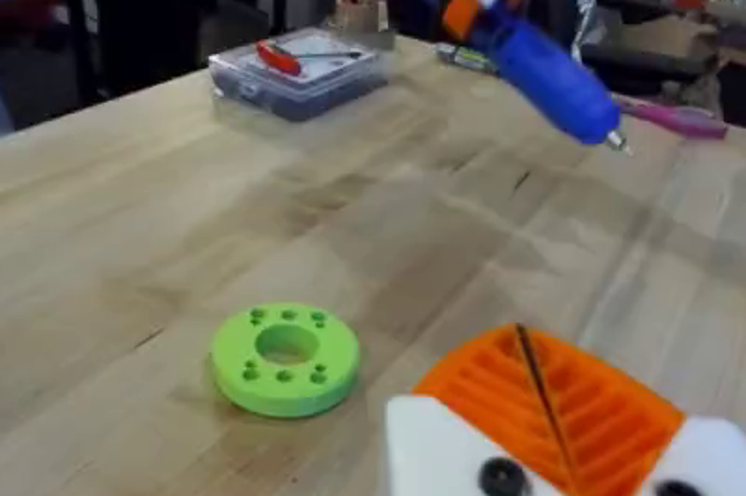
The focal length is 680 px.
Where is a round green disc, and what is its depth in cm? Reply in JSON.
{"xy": [286, 345], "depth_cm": 42.8}
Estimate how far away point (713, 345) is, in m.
0.478
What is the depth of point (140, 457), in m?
0.355
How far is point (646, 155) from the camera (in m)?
0.742
